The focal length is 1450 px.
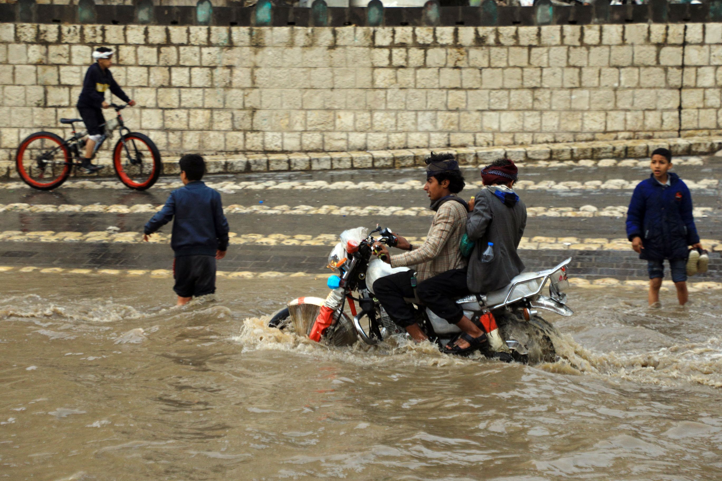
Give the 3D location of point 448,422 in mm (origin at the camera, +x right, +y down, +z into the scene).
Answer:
(459, 959, 7648)

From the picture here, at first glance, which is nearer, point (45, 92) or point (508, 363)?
point (508, 363)

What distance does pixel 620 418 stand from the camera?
7703 millimetres

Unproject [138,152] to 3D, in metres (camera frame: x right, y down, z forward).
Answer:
(-3.51, -1.39, 22.89)

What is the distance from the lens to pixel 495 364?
9.04m

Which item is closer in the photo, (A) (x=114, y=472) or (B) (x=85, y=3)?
(A) (x=114, y=472)

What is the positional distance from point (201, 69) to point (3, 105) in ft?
12.4

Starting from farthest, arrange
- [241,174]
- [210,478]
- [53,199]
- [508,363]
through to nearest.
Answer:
[241,174]
[53,199]
[508,363]
[210,478]

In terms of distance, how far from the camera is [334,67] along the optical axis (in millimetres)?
28094

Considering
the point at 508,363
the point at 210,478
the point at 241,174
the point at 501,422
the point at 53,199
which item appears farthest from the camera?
the point at 241,174

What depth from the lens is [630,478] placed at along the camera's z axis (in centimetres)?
626

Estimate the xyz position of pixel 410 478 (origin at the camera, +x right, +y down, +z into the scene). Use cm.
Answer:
(22, 103, 629)

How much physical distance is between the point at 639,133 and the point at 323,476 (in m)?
22.9

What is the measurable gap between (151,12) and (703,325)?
18.0m

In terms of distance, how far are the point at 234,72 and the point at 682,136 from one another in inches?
345

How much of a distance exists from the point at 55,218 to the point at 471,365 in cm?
1169

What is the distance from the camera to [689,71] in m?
27.8

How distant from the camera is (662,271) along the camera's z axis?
491 inches

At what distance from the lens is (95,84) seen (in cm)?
2239

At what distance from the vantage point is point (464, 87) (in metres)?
28.2

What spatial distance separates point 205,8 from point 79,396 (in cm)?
2011

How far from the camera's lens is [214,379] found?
896 centimetres

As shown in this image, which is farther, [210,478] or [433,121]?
[433,121]
